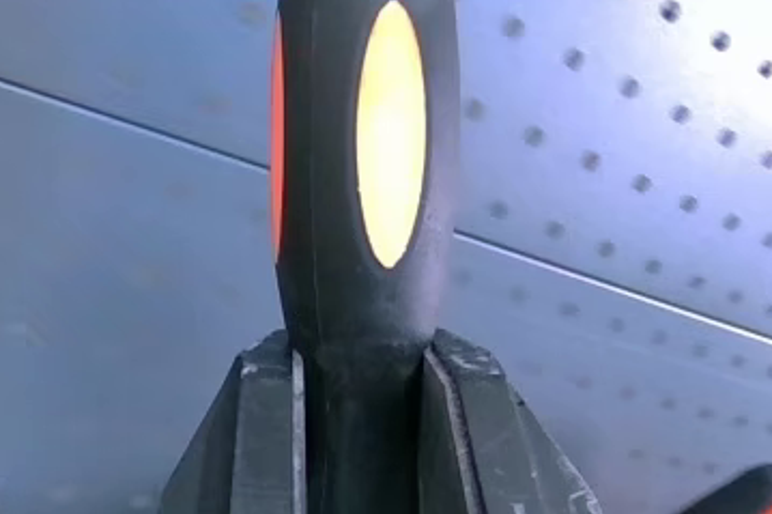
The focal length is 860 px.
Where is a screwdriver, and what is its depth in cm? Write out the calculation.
Location: (366, 44)
Endpoints: (274, 224), (452, 224)
Size in pixels = 452 - 274 = 178 px
Real size ≈ 2.4 cm
Depth = focal length · real size / size in pixels = 860 · 2.4 / 178 = 11.6 cm
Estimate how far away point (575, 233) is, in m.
0.29
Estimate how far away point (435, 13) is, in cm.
10.9
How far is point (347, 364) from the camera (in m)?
0.11
